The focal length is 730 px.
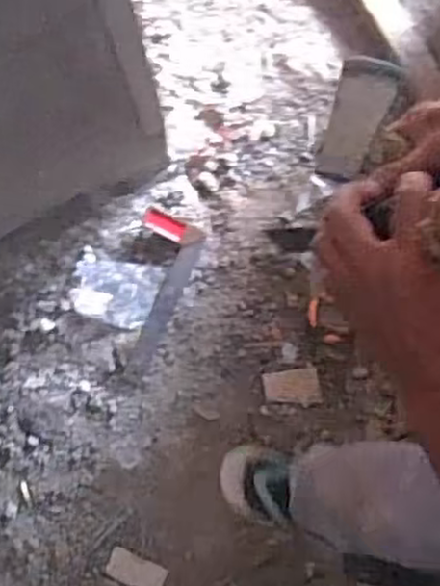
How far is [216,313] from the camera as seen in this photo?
1441mm

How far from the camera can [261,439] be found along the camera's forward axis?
1.39 meters

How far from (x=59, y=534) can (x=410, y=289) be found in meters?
1.08

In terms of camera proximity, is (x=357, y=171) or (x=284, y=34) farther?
(x=284, y=34)

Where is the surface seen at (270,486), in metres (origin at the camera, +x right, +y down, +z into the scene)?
(0.084, 0.328, 1.241)

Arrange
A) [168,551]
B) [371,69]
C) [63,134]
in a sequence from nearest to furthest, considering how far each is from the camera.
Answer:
[371,69], [63,134], [168,551]

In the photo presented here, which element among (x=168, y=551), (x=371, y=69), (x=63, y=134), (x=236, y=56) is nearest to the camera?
(x=371, y=69)

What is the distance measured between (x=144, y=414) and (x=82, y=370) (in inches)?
5.71

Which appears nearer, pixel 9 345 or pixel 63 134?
pixel 63 134

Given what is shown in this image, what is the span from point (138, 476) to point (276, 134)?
2.464 ft

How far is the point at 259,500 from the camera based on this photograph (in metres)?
1.30

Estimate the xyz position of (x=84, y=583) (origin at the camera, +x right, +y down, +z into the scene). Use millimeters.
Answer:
(-249, 534, 1325)

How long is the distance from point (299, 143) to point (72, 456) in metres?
0.78

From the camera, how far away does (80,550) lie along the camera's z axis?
4.377ft

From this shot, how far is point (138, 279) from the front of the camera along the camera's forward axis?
140.2 cm

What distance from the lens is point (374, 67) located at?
547 millimetres

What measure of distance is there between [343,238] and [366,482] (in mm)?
434

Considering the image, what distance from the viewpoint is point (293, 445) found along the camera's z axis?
1391mm

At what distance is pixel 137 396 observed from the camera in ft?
4.54

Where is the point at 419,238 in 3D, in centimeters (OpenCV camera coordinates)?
(11.6, -3.2, 43.6)

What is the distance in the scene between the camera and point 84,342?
1380mm

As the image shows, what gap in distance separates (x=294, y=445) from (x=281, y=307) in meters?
0.27

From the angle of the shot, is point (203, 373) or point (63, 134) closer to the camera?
point (63, 134)
